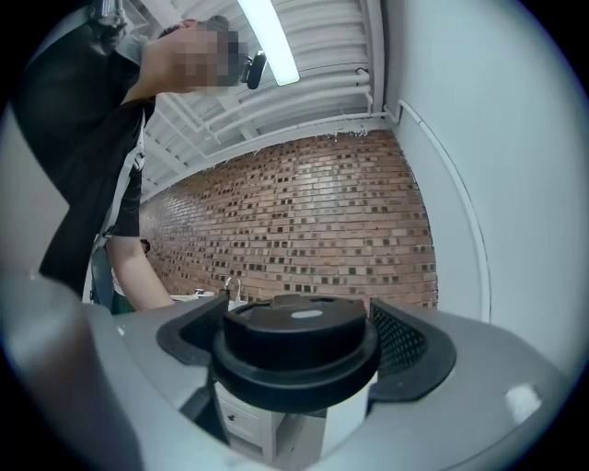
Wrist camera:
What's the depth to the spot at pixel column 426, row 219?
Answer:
That's 76.3 cm.
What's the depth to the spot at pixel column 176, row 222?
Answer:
That's 159.3 cm.
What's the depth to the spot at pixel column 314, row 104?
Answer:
That's 129.7 cm.
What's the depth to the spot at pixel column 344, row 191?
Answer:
That's 100.0 cm.
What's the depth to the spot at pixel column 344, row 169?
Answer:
That's 106.2 cm.
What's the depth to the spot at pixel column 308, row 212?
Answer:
That's 103.2 cm.
